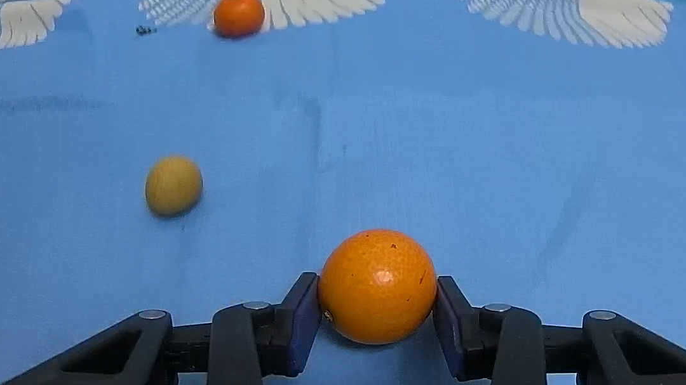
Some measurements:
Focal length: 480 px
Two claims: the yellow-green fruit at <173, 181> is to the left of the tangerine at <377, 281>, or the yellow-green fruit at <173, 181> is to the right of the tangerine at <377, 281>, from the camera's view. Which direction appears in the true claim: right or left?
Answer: left
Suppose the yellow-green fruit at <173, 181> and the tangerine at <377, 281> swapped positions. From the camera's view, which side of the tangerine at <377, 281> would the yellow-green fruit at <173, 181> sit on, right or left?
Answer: right
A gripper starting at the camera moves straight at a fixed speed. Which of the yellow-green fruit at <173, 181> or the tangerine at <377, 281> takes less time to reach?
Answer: the tangerine
